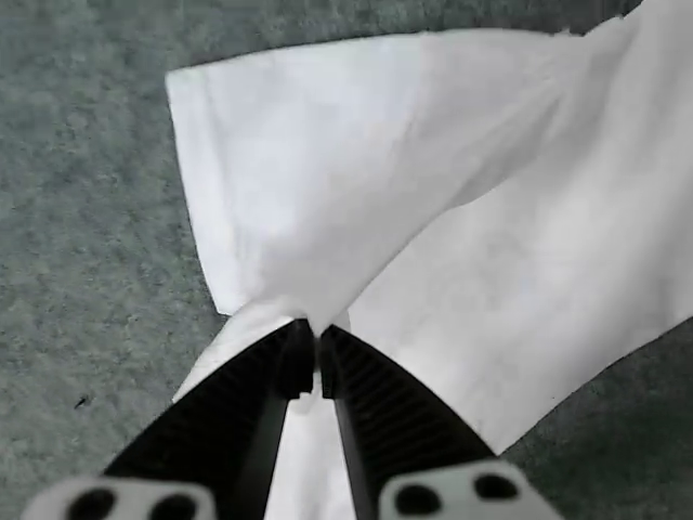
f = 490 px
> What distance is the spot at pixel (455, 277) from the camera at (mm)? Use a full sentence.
The depth of the spot at pixel (455, 277) is 209 mm.
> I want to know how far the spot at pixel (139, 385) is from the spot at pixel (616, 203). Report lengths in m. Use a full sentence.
A straight line from the spot at pixel (139, 385) to the spot at pixel (616, 203) would be 0.235 m long.
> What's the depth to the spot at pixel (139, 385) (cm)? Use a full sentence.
The camera is separated from the spot at pixel (139, 385) by 25.2 cm.
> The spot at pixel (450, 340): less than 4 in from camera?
no
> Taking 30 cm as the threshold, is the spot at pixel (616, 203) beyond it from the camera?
no
